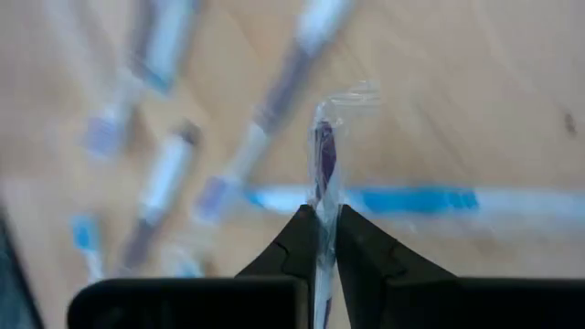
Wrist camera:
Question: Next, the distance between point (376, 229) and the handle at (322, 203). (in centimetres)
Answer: around 2.1 cm

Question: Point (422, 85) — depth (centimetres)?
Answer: around 15.4 cm

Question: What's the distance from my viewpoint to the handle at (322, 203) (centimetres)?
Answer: around 9.7 cm

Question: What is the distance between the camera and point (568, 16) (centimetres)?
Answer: around 13.1 cm

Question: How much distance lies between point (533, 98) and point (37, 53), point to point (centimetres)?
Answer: around 40.9 cm

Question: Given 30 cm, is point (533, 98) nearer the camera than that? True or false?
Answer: true

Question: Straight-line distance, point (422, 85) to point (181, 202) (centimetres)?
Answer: around 17.3 cm

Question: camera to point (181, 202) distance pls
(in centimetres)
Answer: around 21.1 cm

